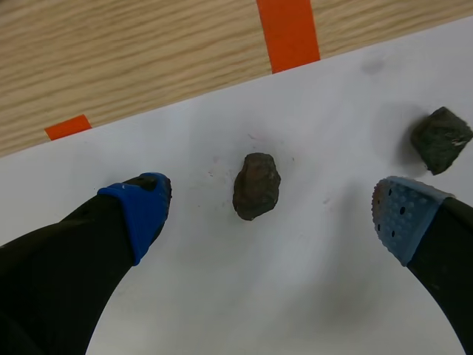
Which one is more in the foreground, the white sheet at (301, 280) or the dark rock at (259, 180)? Answer in a sentence.
Answer: That's the dark rock.
